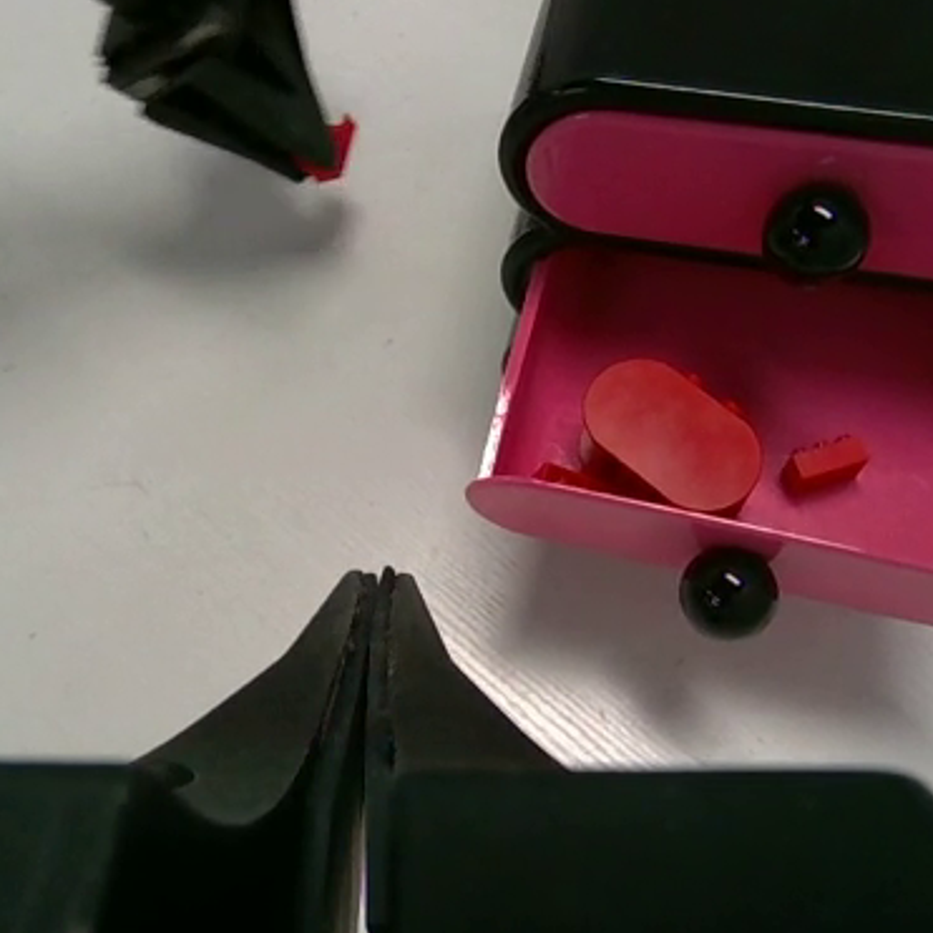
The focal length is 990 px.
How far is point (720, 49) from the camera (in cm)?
28.4
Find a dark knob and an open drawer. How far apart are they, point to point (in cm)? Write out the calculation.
Dark knob: at (816, 230), depth ≈ 28.3 cm
Open drawer: at (750, 562), depth ≈ 30.5 cm
Difference across the image ≈ 9.8 cm
Depth difference = 30.5 - 28.3 = 2.2 cm
Total distance = √(difference across the image² + depth difference²) = √(9.8² + 2.2²) = 10.0 cm
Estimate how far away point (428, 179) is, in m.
0.522
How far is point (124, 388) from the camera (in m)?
0.473
